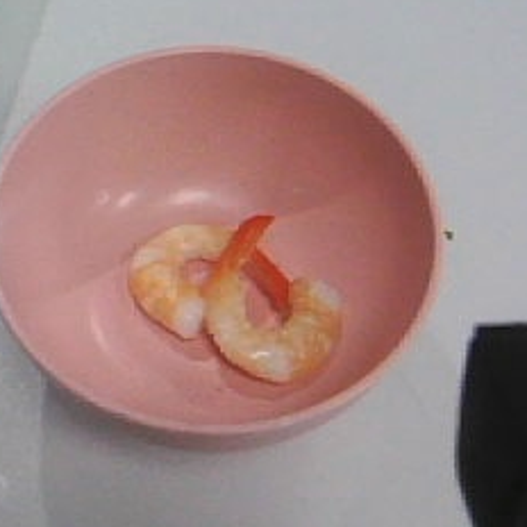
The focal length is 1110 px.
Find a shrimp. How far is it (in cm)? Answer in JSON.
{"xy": [171, 298], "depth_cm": 35.7}
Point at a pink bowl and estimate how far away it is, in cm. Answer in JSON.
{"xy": [166, 139], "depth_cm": 37.4}
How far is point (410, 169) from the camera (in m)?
0.340
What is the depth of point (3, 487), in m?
0.333
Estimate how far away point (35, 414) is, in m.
0.347
